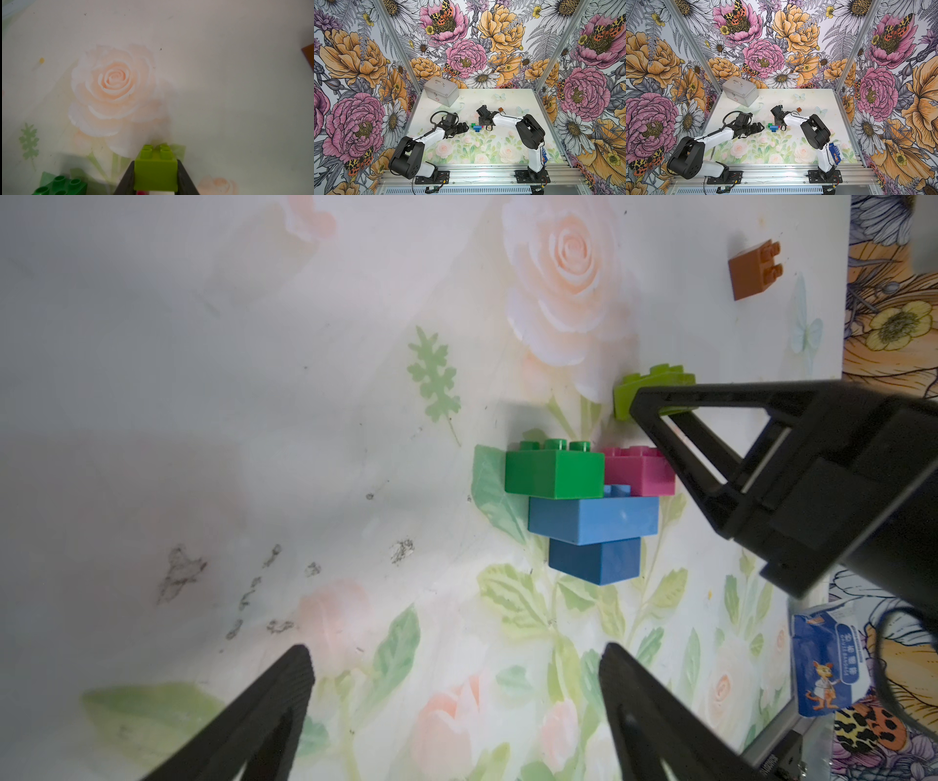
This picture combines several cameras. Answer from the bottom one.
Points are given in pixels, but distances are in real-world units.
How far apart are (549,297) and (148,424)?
0.175 meters

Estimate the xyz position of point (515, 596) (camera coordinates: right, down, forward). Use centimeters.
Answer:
(2.9, 5.7, 16.9)

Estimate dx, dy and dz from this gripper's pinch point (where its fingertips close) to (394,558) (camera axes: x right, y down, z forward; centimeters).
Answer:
(-2.7, -2.0, 3.9)

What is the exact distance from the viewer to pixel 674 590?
0.252 m

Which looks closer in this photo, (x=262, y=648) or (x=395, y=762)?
(x=262, y=648)

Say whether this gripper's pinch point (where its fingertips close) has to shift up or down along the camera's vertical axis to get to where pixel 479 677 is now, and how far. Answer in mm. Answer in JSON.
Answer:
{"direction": "down", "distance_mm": 40}

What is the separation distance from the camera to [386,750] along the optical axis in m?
0.136

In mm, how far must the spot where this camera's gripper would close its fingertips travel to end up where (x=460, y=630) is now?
59

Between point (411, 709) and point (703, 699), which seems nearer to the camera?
point (411, 709)

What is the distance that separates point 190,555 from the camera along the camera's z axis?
100 millimetres

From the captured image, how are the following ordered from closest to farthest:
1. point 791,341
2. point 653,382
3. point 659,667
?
point 653,382, point 659,667, point 791,341

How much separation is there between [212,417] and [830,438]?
0.216m

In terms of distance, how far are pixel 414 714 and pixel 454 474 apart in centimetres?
9.9

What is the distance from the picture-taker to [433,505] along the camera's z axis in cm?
14.2

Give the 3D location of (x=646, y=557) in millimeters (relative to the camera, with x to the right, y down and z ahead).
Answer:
(131, 52, 230)

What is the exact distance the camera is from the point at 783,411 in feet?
0.441

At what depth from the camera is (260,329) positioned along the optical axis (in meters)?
0.107

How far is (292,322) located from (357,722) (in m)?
0.142

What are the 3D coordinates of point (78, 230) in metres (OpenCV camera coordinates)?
(-0.100, -0.061, 0.086)

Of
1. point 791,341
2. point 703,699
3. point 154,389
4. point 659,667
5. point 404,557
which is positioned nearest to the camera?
point 154,389

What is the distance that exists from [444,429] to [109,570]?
0.114 m

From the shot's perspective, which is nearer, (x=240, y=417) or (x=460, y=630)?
(x=240, y=417)

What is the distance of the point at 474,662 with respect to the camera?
0.157 meters

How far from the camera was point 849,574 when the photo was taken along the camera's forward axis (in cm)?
51.9

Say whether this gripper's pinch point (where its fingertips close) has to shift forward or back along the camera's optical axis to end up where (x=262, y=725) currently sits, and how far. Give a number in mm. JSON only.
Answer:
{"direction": "back", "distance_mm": 27}

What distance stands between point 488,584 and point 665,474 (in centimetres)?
11.1

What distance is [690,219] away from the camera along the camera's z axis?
0.801ft
